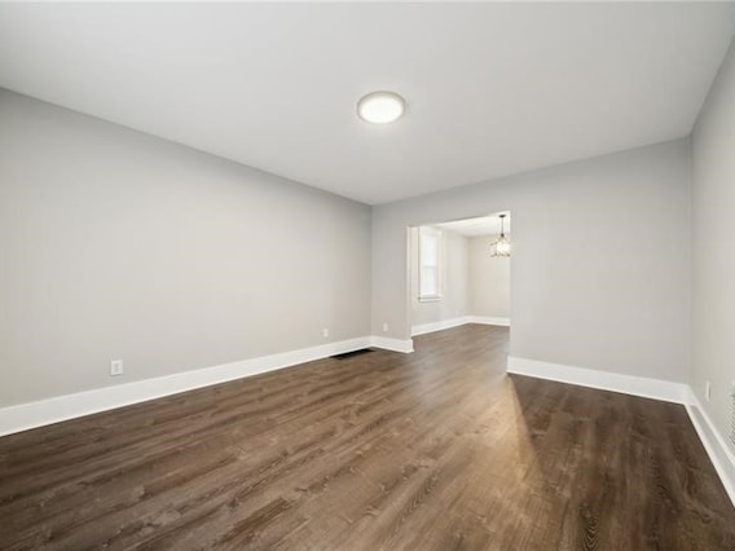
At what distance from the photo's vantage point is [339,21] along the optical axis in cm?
157

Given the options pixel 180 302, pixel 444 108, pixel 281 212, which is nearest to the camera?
pixel 444 108

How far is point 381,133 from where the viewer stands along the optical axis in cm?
275

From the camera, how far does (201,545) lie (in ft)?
3.98

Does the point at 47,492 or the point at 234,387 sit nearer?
the point at 47,492

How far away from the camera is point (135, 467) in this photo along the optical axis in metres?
1.73

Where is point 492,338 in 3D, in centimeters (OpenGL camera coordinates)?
(247, -125, -601)

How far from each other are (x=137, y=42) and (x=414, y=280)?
18.1 ft

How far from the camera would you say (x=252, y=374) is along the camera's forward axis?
3.50 metres

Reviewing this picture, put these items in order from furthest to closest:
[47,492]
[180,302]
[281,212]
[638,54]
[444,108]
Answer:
[281,212]
[180,302]
[444,108]
[638,54]
[47,492]

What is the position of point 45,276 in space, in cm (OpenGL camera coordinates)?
(-245, 0, -223)

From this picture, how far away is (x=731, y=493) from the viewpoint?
60.6 inches

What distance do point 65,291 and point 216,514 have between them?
84.9 inches

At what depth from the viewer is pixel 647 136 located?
9.16ft

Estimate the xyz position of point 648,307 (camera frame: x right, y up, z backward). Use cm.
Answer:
(270, -30, -294)

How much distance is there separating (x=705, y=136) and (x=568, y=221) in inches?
48.3

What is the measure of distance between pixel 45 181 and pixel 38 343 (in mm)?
1230

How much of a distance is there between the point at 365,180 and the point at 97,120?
8.94ft

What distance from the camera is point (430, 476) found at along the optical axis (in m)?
1.68

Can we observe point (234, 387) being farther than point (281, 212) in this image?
No

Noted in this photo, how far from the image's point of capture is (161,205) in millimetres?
2839

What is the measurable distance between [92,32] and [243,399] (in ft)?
9.13

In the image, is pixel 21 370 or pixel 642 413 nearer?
pixel 21 370
